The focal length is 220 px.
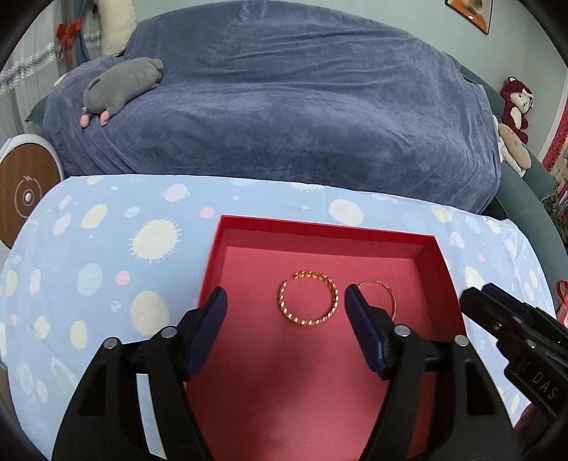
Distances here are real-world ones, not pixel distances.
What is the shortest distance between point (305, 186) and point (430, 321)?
0.25 meters

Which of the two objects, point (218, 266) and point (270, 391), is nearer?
point (270, 391)

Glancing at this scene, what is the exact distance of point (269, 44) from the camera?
0.73m

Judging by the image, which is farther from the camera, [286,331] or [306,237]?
[306,237]

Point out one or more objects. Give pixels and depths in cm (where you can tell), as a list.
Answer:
- twisted open bangle (308, 303)
- grey plush toy (120, 85)
- dark blue blanket (302, 106): 64.9 cm
- red tray (319, 226): 20.6 cm
- blue cloth (107, 248): 20.9 cm
- thin plain bangle (378, 296)

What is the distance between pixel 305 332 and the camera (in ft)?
0.60

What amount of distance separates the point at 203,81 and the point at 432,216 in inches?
41.53

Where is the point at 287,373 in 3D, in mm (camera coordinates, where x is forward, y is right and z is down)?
(158, 3, 122)

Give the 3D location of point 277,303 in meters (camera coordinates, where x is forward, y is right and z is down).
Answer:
(0.199, -0.007, 0.069)

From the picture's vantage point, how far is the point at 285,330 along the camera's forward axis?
0.18 meters

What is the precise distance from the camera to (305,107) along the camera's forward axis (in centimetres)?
64.8

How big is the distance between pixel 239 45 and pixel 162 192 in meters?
0.94

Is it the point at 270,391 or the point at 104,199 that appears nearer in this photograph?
the point at 270,391

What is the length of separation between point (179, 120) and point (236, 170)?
0.886 ft

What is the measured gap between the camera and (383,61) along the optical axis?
76.0 centimetres

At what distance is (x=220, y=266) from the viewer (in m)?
0.20

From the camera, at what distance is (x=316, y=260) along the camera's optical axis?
232mm

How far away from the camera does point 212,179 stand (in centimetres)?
30.5
